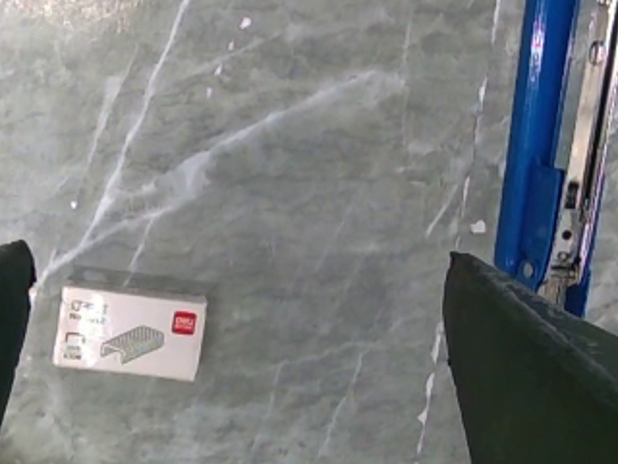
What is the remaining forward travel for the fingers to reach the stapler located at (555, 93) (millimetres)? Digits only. 137
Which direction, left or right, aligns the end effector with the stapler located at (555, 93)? right
